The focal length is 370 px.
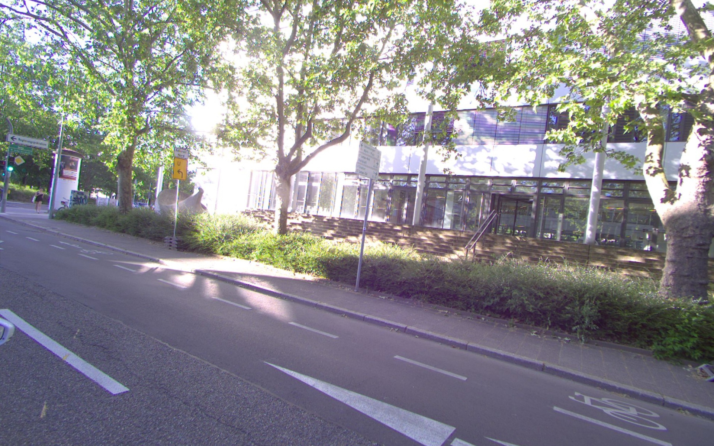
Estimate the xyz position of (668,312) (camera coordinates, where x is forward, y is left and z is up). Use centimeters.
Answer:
(638, -538, -133)

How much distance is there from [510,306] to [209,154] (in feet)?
59.6

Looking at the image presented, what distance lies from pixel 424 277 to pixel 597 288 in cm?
349

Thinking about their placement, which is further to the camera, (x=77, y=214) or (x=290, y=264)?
(x=77, y=214)

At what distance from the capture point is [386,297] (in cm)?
895

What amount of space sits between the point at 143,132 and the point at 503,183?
21.4 meters

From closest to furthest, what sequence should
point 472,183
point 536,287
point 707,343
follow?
point 707,343 < point 536,287 < point 472,183

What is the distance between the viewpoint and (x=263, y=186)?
1265 inches

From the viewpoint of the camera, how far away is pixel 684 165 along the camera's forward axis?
22.5ft

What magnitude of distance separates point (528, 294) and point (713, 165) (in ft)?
12.4

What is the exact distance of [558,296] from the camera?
7365mm

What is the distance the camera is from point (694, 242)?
6.56 metres

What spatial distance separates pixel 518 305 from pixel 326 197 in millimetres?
30374

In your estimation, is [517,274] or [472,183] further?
[472,183]

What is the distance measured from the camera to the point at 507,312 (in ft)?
25.7

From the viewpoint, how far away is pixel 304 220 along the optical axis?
69.1 feet

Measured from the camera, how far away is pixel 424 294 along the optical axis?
8.75 meters

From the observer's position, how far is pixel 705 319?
238 inches

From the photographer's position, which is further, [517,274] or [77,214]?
[77,214]

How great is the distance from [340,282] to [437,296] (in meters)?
2.74

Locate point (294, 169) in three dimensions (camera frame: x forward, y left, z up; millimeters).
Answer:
(11885, 2084, 1978)

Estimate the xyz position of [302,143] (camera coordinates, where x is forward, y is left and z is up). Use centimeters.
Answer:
(1180, 181, 277)

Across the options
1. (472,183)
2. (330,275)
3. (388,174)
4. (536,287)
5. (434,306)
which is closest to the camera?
(536,287)
